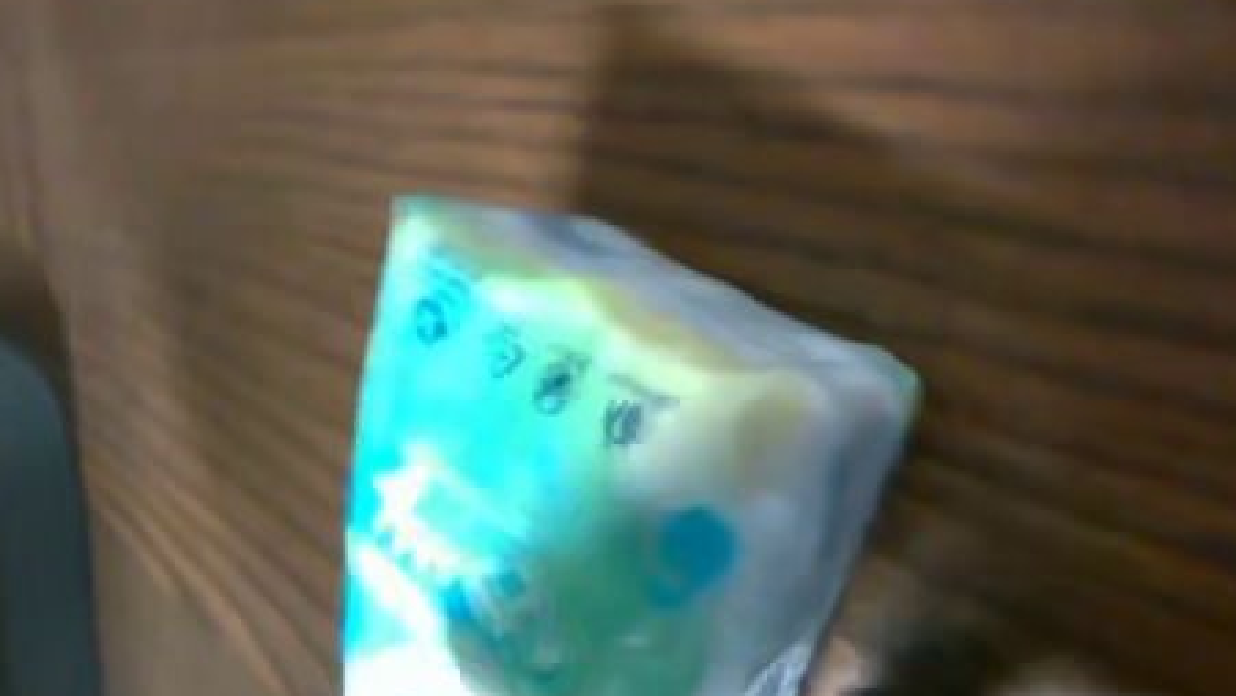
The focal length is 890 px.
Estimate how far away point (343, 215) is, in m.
0.16
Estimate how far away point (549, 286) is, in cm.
8.1
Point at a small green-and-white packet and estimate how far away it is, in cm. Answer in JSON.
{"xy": [593, 565], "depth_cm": 7.8}
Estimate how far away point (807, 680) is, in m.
0.10
